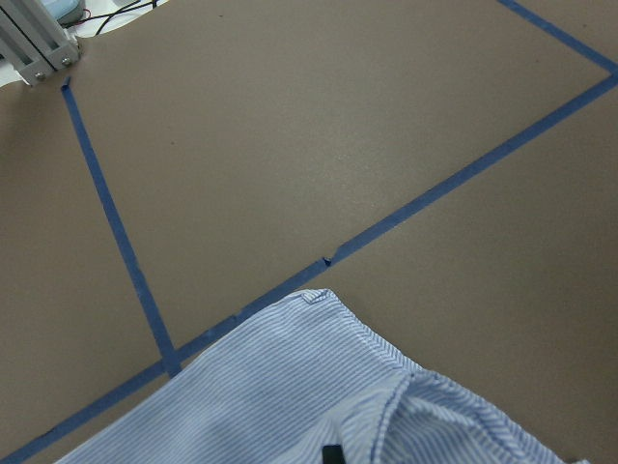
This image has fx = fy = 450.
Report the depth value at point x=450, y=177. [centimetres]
about 32.6 cm
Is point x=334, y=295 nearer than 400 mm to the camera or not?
yes
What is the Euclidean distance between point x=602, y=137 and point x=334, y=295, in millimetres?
about 220 mm
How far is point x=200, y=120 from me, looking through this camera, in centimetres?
about 41.6 cm
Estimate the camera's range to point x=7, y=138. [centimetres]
about 46.4 cm
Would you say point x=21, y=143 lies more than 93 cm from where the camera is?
no
